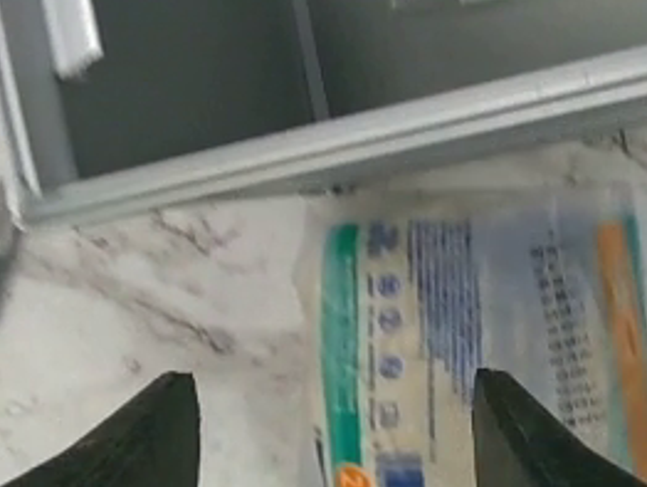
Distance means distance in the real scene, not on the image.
<question>Let me check the distance from the spot at (507, 394) to the spot at (102, 132). No need to be exact.</question>
<answer>7 centimetres</answer>
<question>Let me check the distance from the spot at (243, 416) to the spot at (156, 443). No need to be exact.</question>
<answer>15 centimetres</answer>
<question>Let me check the distance from the spot at (342, 461) to the spot at (48, 107). No need to be exact.</question>
<answer>13 centimetres</answer>
<question>What's the distance to the spot at (48, 107) from the camera position? No need to be exact.</question>
<answer>14 centimetres</answer>
<question>Say the depth of the spot at (507, 394). No need to be exact.</question>
<answer>13 centimetres</answer>
